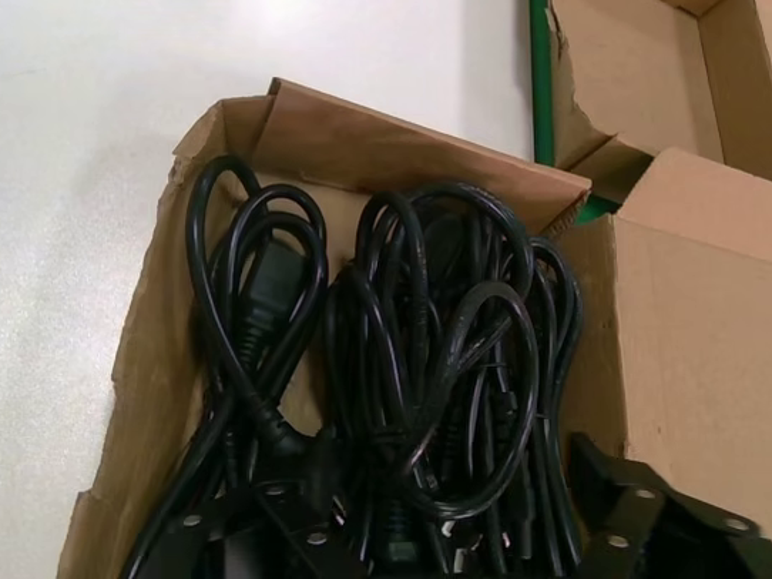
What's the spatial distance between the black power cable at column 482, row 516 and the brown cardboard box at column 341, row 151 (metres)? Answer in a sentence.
The Euclidean distance from the black power cable at column 482, row 516 to the brown cardboard box at column 341, row 151 measures 0.169 m.
